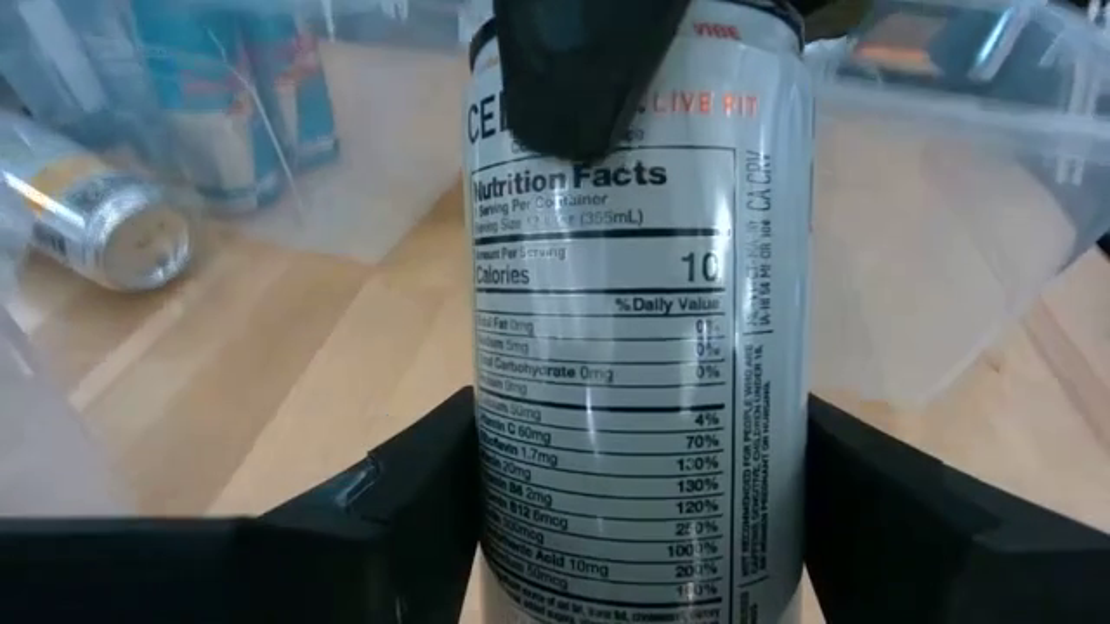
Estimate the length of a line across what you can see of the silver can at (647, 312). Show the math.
True size ~ 4.5 cm
Endpoints: (476, 312), (807, 312)
Apparent size = 807 - 476 = 331 px
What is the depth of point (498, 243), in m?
0.074
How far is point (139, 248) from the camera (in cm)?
28.5
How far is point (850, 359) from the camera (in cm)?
26.5
